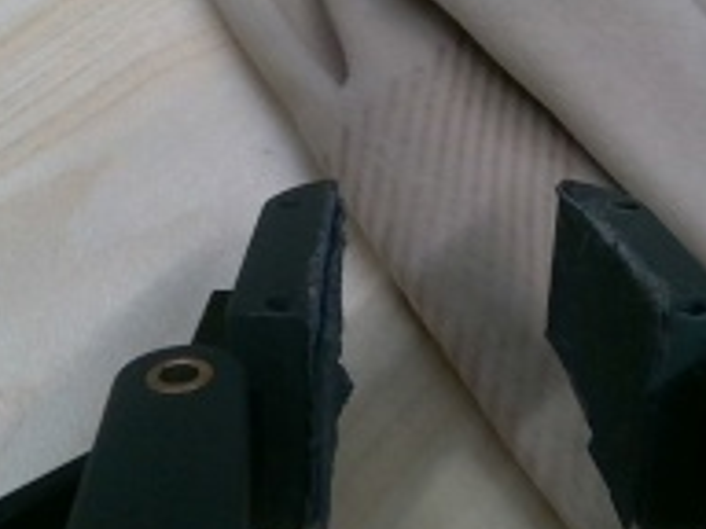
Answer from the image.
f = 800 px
Taking depth into account, point 156,435 and point 435,450 are 0.067 m apart.
The 3D distance between point 501,527 and point 229,255 comes to 0.059 m.
A string stretched from point 34,284 to point 626,457 would measure 0.092 m.
Point 435,450 lies at roughly 0.123 m from the camera.
The camera is separated from point 156,435 by 0.063 m.
